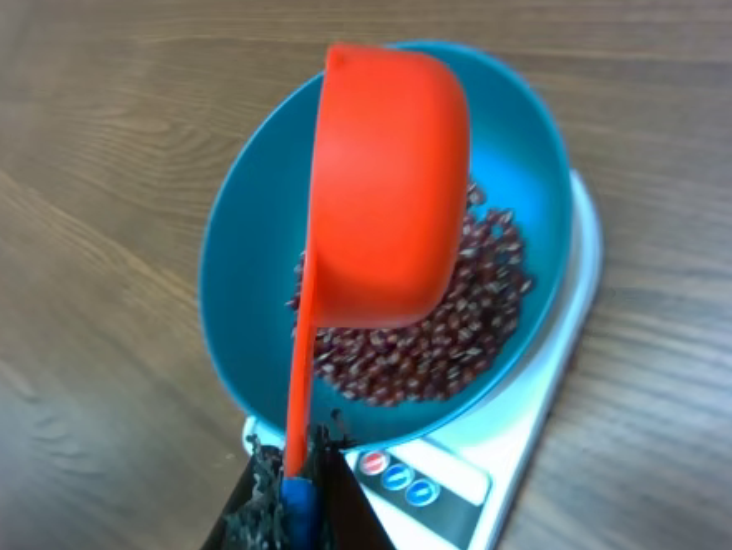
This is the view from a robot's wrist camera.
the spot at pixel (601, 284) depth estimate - 26.2 centimeters
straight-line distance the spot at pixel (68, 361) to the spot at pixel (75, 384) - 2.7 centimeters
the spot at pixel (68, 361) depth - 46.3 centimeters
